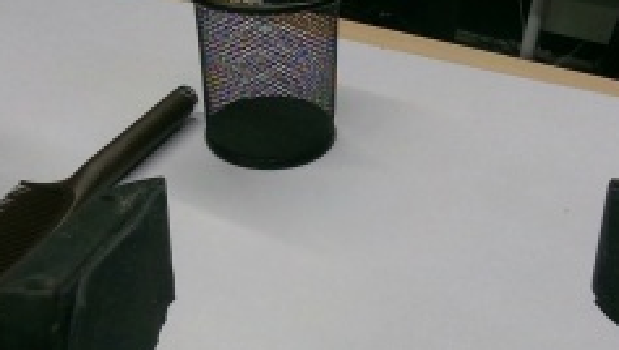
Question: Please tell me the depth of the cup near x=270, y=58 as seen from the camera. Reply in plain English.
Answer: Around 29.6 cm.

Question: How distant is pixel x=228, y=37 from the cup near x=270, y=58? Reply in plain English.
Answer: Roughly 2.4 cm in a straight line.

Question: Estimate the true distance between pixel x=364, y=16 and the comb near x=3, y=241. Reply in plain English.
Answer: Around 197.9 cm.

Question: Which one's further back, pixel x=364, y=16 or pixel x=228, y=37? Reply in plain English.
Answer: Pixel x=364, y=16.

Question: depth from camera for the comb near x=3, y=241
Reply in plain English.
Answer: Maybe 27.1 cm.

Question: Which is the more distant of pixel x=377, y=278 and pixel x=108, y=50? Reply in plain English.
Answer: Pixel x=108, y=50 is the farther one.

